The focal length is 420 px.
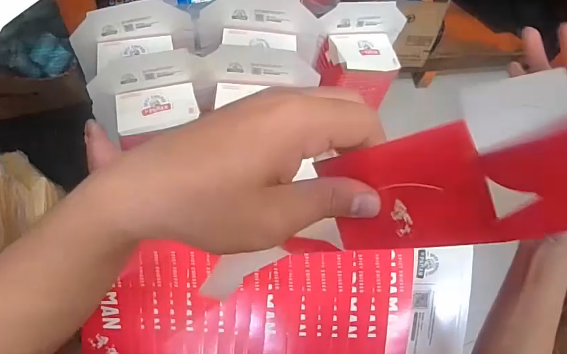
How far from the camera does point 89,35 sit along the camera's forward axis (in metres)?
0.855

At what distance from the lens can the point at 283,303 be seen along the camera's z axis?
1.371 feet

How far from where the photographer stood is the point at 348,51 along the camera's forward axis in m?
0.986

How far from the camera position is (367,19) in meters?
0.999

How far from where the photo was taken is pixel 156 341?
408 millimetres

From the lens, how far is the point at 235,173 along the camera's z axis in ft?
0.582

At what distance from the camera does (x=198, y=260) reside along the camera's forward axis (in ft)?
1.419

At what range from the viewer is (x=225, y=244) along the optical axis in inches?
7.37

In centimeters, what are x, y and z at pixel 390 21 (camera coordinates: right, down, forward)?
(29.3, -38.4, 101.4)

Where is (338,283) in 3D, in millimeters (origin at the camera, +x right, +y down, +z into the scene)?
(60, 108, 421)

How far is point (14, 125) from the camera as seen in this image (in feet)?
4.136

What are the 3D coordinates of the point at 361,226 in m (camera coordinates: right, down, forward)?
(0.046, 0.029, 0.243)
